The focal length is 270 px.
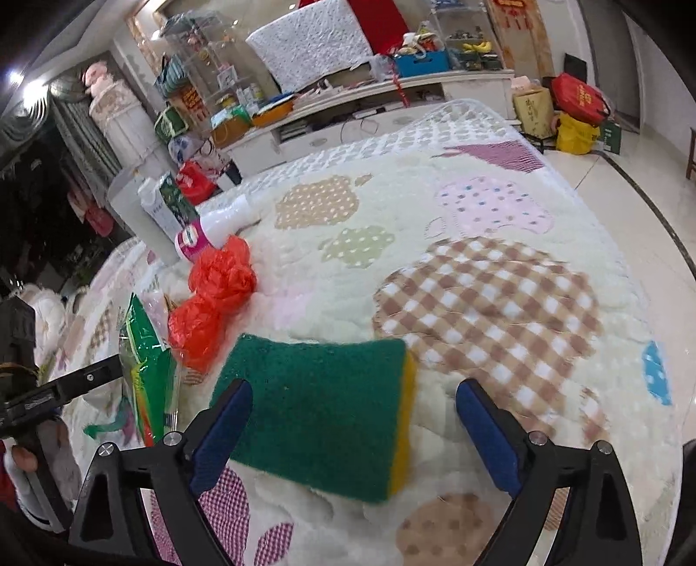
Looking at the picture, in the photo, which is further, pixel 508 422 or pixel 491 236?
pixel 491 236

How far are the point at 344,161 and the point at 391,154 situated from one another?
0.230ft

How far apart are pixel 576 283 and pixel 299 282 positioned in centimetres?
19.0

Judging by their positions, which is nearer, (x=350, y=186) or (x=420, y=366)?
(x=420, y=366)

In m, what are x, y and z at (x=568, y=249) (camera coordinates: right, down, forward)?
(0.145, -0.040, 0.132)

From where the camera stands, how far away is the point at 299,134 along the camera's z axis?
1.479m

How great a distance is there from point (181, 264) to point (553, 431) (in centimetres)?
42.7

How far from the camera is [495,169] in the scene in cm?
21.0

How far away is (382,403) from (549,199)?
21.1 cm

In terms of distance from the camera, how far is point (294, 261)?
0.715 feet

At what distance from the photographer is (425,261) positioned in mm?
169

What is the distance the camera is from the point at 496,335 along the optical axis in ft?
0.403

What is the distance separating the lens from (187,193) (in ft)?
5.583

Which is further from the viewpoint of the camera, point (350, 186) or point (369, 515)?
point (350, 186)

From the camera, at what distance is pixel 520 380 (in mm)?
105

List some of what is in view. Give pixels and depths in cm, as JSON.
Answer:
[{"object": "quilted bedspread", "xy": [500, 218], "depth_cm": 16.9}]

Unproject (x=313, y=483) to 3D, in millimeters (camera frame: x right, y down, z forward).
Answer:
(-14, 68, 89)

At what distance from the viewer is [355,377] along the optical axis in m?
0.107
